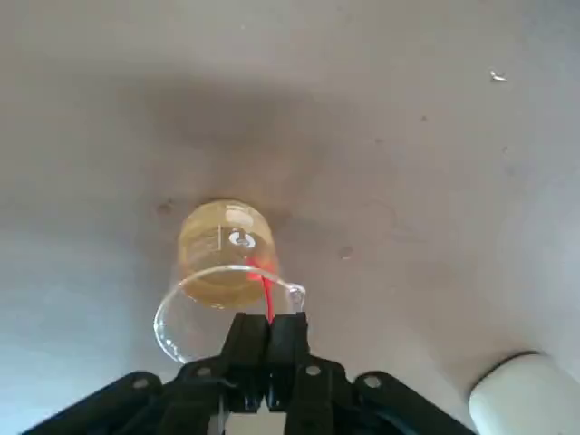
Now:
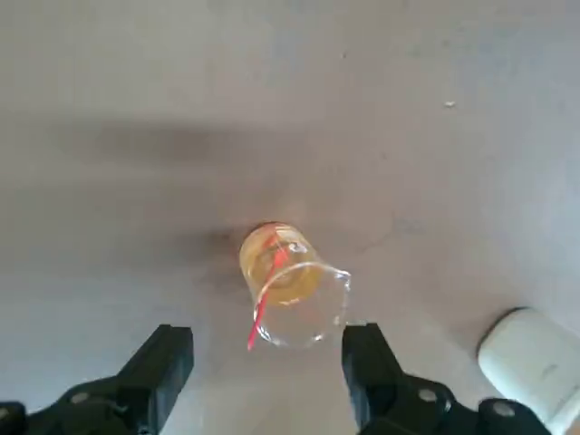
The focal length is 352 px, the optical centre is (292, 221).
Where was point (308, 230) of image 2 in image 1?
[277, 216]
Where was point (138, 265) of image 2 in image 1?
[47, 222]
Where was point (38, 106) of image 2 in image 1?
out of view
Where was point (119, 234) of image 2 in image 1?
[21, 179]
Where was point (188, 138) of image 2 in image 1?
[121, 63]
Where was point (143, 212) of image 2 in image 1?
[55, 155]
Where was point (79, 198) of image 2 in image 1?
out of view
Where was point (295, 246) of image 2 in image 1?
[240, 237]
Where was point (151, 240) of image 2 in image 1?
[66, 194]
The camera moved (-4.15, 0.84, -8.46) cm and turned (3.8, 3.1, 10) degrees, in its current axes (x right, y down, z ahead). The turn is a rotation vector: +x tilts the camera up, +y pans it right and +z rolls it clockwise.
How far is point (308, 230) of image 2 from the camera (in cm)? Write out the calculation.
In image 1: (277, 216)
Lens distortion: small
With the camera's turn undone = (277, 216) rotated by (-3.8, -3.1, -10) degrees = (259, 244)
Parallax in x = 259 - 308 = -49 px
Pixels from centre = 259 - 292 = -33 px
Depth = (focal length * move right - pixels from centre * move ahead) / parallax = (352 * (-4.15) - (-33) * (-8.46)) / (-49) = (-1460.8 - 279.18) / (-49) = -1739.98 / (-49) = 35.5 cm
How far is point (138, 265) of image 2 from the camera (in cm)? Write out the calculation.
In image 1: (47, 222)
Lens distortion: small
With the camera's turn undone = (47, 222) rotated by (-3.8, -3.1, -10) degrees = (22, 292)
Parallax in x = 22 - 138 = -116 px
Pixels from centre = 22 - 292 = -270 px
Depth = (focal length * move right - pixels from centre * move ahead) / parallax = (352 * (-4.15) - (-270) * (-8.46)) / (-116) = (-1460.8 - 2284.2) / (-116) = -3745 / (-116) = 32.3 cm
